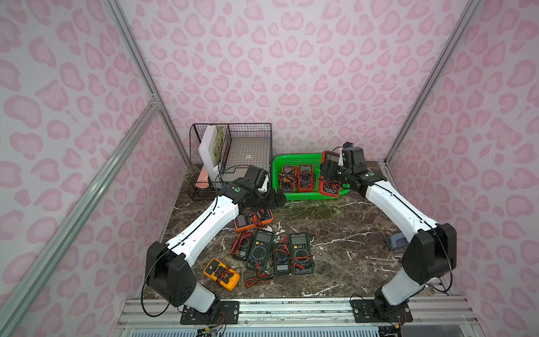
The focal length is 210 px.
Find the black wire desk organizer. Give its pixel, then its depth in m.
(219, 154), 1.000 m
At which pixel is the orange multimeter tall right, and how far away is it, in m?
(288, 175), 1.098 m
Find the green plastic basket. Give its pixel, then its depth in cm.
(278, 160), 114.0 cm
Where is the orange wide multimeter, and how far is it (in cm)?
(248, 220), 94.5 cm
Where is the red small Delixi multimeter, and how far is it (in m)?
(306, 177), 1.081 m
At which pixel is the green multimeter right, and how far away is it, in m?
(302, 262), 0.832 m
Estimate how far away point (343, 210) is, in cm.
102.6
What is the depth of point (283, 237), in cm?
93.3
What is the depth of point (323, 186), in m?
0.842
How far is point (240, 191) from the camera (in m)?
0.569
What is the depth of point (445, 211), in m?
0.865
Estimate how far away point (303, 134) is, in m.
1.131
